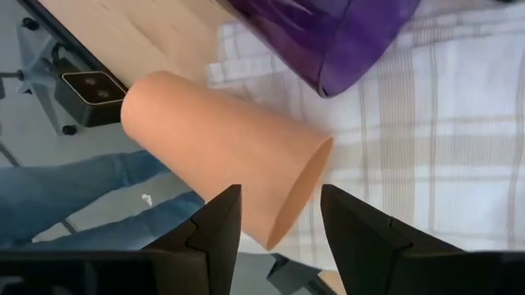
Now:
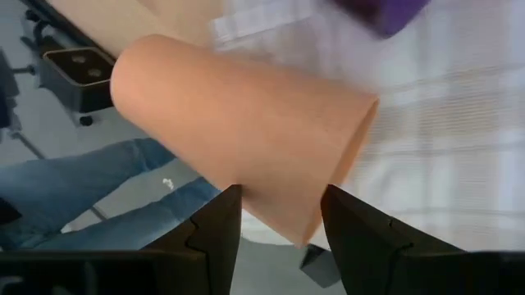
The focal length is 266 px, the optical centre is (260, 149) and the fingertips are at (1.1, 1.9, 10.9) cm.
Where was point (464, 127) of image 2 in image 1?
[392, 163]
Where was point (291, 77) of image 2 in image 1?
[268, 115]
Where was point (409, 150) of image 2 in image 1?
[353, 178]
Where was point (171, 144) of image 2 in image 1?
[166, 159]
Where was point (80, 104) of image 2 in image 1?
[87, 120]
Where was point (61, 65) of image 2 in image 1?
[75, 86]
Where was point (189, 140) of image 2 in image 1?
[184, 158]
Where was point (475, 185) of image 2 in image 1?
[400, 209]
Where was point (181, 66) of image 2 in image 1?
[182, 100]
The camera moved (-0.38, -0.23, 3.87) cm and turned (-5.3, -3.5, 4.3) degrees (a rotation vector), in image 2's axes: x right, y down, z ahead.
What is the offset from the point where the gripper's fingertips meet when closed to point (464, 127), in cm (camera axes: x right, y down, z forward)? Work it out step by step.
Same point in image 1: (392, 163)
Lens distortion: small
Without the rotation = (392, 163) rotated by (5.3, 3.5, -4.3) degrees = (413, 128)
Disparity in x = 413 - 464 = -51 px
Pixels from centre = 413 - 260 = 153 px
Depth = (focal length · move right - pixels from centre · move ahead) / disparity = (266 · (-0.38) - 153 · 3.87) / (-51) = (-101.08 - 592.11) / (-51) = -693.19 / (-51) = 13.6 cm
Right of the camera ≈ 10.6 cm
Down from the camera ≈ -1.2 cm
Offset = (right, down, depth) - fingertips = (10.6, -1.2, 13.6) - (1.1, 1.9, 10.9) = (9.5, -3.1, 2.7) cm
Between the fingers? no
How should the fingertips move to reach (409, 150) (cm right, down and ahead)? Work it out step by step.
Same point in image 1: (353, 178)
Lens distortion: small
Without the rotation = (353, 178) rotated by (5.3, 3.5, -4.3) degrees = (372, 146)
Disparity in x = 372 - 409 = -37 px
Pixels from centre = 372 - 260 = 112 px
Depth = (focal length · move right - pixels from centre · move ahead) / disparity = (266 · (-0.38) - 112 · 3.87) / (-37) = (-101.08 - 433.44) / (-37) = -534.52 / (-37) = 14.4 cm
Right of the camera = (x - centre x) · depth / focal length = (409 - 260) · 14.4 / 266 = 8.1 cm
Down from the camera = (y - centre y) · depth / focal length = (150 - 149) · 14.4 / 266 = 0.1 cm
Offset = (right, down, depth) - fingertips = (8.1, 0.1, 14.4) - (1.1, 1.9, 10.9) = (7.0, -1.8, 3.5) cm
Between the fingers? no
